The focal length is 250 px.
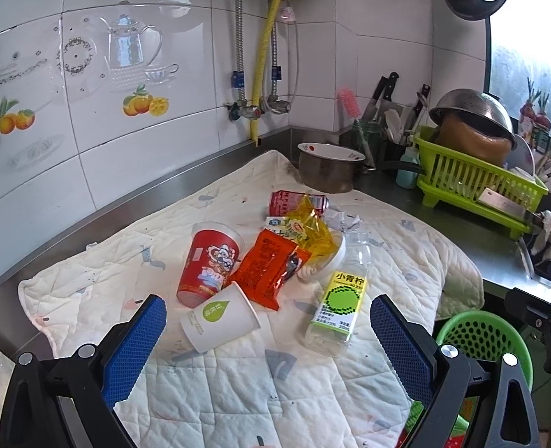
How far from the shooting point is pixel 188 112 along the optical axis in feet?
1.540

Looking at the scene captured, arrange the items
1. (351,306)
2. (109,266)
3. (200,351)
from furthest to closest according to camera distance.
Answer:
(109,266), (351,306), (200,351)

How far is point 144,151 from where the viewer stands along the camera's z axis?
16.38 inches

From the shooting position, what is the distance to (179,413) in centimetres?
21.0

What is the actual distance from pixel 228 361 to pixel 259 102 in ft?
2.007

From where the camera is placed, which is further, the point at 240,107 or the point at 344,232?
the point at 240,107

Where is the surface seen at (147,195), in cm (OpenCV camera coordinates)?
(-23.6, -5.3, 42.7)

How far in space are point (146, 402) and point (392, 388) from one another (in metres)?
0.293

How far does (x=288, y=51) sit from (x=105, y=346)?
2.706 feet

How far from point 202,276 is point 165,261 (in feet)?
0.474

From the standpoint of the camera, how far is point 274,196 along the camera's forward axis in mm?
491

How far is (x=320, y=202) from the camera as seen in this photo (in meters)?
0.474

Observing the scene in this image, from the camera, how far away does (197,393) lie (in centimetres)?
23.5

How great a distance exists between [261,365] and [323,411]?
9.5 cm

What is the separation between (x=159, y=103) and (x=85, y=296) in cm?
37.1

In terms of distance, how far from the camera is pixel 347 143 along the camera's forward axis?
0.746 metres

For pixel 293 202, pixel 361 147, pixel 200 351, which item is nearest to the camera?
pixel 200 351

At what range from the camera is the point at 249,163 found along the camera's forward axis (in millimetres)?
653

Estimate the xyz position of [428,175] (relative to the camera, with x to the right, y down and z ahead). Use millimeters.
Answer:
(397, -127, 563)

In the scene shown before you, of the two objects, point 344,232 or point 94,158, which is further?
point 344,232

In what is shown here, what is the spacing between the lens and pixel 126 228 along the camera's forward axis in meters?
0.390

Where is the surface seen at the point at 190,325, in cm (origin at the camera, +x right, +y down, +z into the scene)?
(-9.6, 11.6, 26.3)

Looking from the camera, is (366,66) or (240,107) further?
(366,66)
